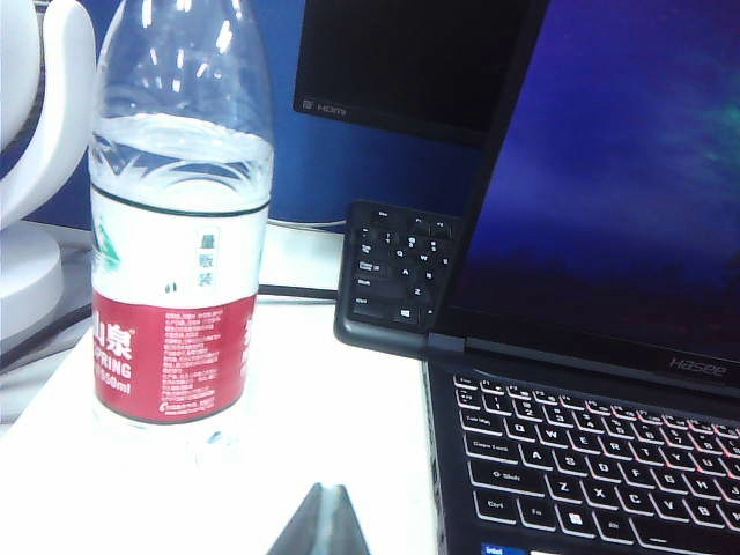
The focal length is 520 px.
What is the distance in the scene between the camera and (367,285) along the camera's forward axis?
385 millimetres

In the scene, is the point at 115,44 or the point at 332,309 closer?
the point at 115,44

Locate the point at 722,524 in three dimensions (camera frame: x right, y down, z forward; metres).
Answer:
(0.166, 0.119, 0.254)

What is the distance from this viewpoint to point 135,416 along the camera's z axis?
210 millimetres

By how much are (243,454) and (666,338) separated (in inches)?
10.57

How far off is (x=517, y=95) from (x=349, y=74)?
0.153 metres

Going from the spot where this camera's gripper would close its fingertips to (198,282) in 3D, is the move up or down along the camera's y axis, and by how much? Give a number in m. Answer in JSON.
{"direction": "up", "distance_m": 0.037}

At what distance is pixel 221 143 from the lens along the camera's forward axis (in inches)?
6.97

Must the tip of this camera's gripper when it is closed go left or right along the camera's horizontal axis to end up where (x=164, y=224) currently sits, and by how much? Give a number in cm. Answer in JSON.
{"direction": "left", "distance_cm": 6.4}

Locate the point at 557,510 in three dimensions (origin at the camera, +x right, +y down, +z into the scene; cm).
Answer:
(8.1, 10.6, 24.1)

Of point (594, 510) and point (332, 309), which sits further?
point (332, 309)

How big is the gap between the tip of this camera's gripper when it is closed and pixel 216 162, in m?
0.122

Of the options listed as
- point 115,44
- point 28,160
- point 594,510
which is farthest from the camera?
point 28,160

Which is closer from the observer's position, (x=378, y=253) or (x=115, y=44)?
(x=115, y=44)

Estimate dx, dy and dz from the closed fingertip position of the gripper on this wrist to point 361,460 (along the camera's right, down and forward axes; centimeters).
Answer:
(0.0, 5.5, 17.4)

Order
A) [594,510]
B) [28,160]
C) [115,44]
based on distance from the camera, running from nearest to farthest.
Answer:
1. [115,44]
2. [594,510]
3. [28,160]

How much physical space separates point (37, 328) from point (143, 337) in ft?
0.686

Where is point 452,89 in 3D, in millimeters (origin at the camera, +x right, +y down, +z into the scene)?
(54, -140, 389)

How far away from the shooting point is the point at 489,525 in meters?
0.226

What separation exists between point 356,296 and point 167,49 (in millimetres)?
232

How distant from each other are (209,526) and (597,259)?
0.249m

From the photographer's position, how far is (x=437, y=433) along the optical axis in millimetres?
271

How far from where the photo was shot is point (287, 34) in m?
0.462

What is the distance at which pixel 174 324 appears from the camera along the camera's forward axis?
7.70 inches

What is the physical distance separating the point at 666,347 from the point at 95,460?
13.11 inches

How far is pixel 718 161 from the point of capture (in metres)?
0.282

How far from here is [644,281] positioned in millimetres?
320
